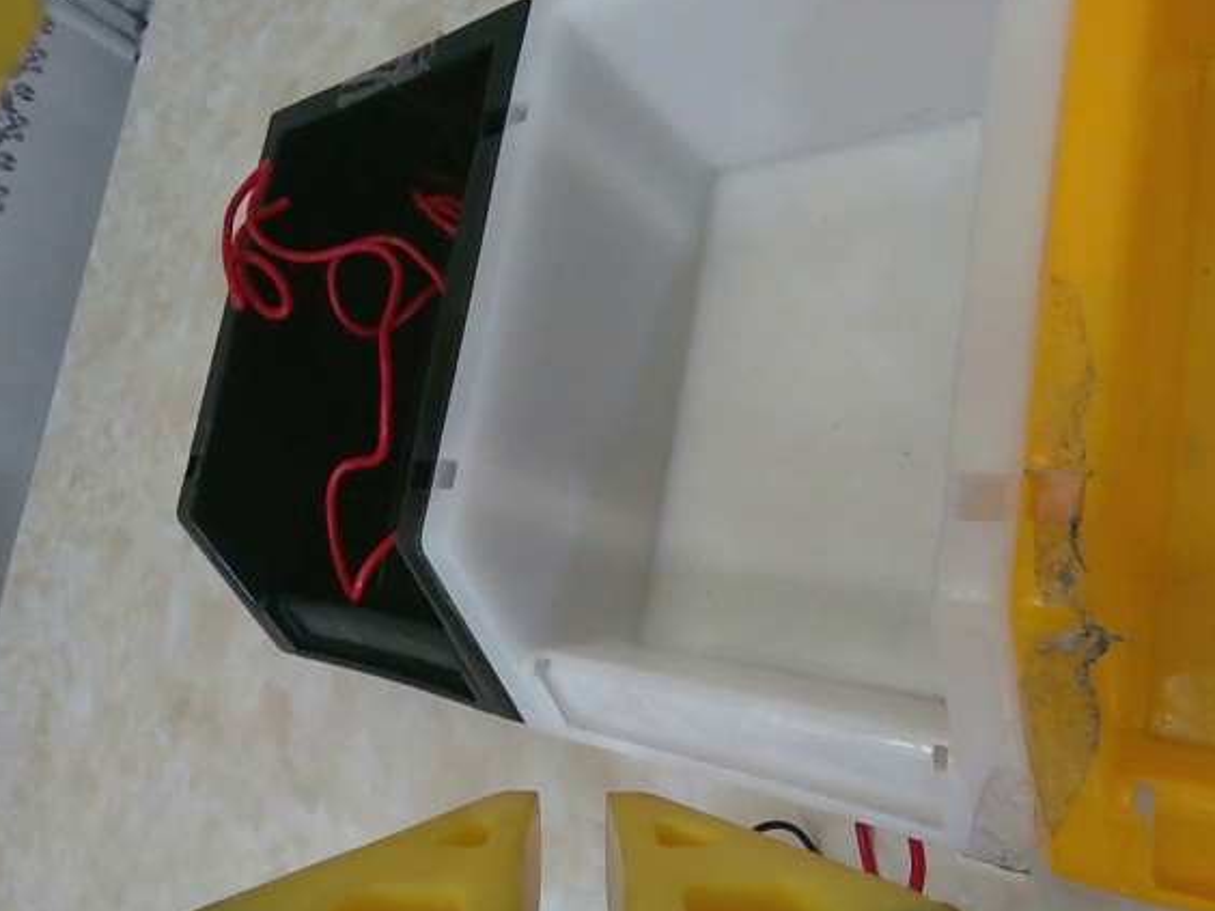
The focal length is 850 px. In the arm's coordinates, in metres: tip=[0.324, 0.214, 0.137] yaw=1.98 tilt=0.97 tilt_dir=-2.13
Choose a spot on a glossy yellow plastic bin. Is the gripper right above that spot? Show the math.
Glossy yellow plastic bin: pixel (1101, 638)
Where the gripper would land: (876, 807)
Gap right in the image ≈ 0.047 m
Gap up in the image ≈ 0.022 m
Image right, in the arm's axes = (cos(yaw), sin(yaw)) = (cos(1.98), sin(1.98)) = (-0.398, 0.917)
Image up, in the arm's axes = (-sin(yaw), cos(yaw)) = (-0.917, -0.398)
Move = gap right · image right + gap up · image up = 0.047 · (-0.398, 0.917) + 0.022 · (-0.917, -0.398) = (-0.039, 0.034) m
Target = tip + move = (0.324, 0.214) + (-0.039, 0.034) = (0.285, 0.248) m
Length of the move = √((-0.039)² + 0.034²) = 0.052 m
Lined up (within 0.02 m)? 0.052 ≥ 0.02, so no
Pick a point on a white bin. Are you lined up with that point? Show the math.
White bin: pixel (720, 524)
Where the gripper would land: (876, 807)
Gap right in the image ≈ -0.047 m
Gap up in the image ≈ 0.072 m
Image right, in the arm's axes = (cos(yaw), sin(yaw)) = (cos(1.98), sin(1.98)) = (-0.398, 0.917)
Image up, in the arm's axes = (-sin(yaw), cos(yaw)) = (-0.917, -0.398)
Move = gap right · image right + gap up · image up = -0.047 · (-0.398, 0.917) + 0.072 · (-0.917, -0.398) = (-0.047, -0.072) m
Target = tip + move = (0.324, 0.214) + (-0.047, -0.072) = (0.277, 0.142) m
Length of the move = √((-0.047)² + (-0.072)²) = 0.086 m
Lined up (within 0.02 m)? 0.086 ≥ 0.02, so no
